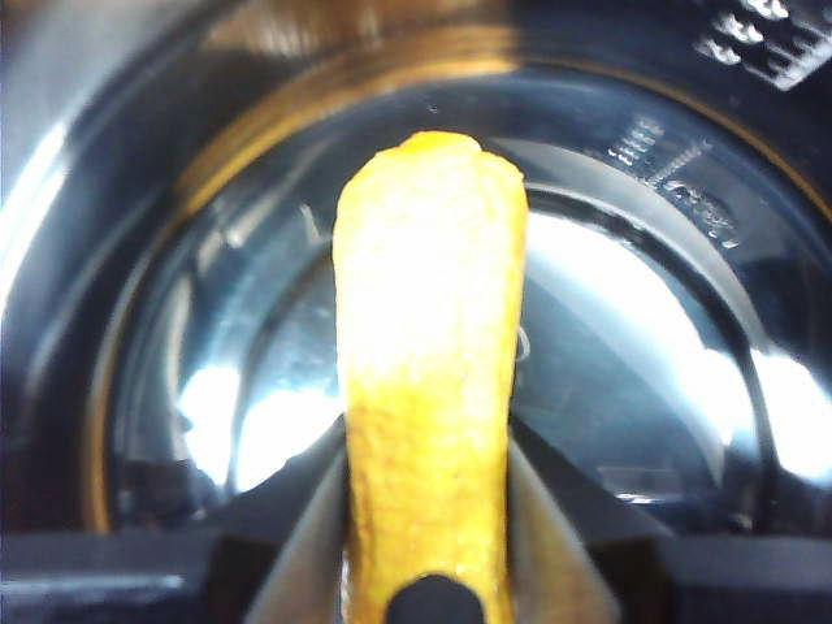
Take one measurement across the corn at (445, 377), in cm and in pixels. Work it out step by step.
Physical span ≈ 3.2 cm
Edge pixels: (339, 377), (512, 377)
Span in pixels = 512 - 339 = 173 px
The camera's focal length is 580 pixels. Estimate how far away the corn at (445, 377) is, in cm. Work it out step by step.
Distance = focal length * physical span / span in pixels = 580 * 3.2 / 173 = 10.7 cm
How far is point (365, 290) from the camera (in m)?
0.11
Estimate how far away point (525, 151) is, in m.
0.15
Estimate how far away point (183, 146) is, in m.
0.13
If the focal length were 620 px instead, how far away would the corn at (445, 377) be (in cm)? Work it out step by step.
Distance = focal length * physical span / span in pixels = 620 * 3.2 / 173 = 11.5 cm
